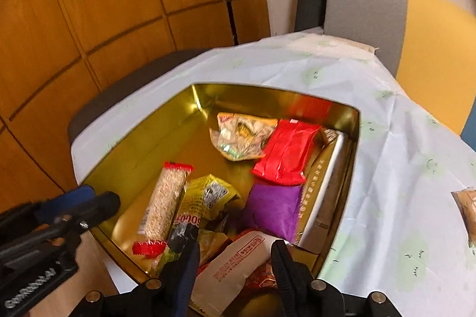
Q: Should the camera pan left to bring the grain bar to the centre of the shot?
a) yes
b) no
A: a
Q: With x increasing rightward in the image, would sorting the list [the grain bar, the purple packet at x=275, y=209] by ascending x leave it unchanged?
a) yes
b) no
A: a
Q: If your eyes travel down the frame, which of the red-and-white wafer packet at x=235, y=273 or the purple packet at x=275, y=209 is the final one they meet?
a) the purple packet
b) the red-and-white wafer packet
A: b
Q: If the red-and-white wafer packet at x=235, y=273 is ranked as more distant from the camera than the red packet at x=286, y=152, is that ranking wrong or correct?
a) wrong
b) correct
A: a
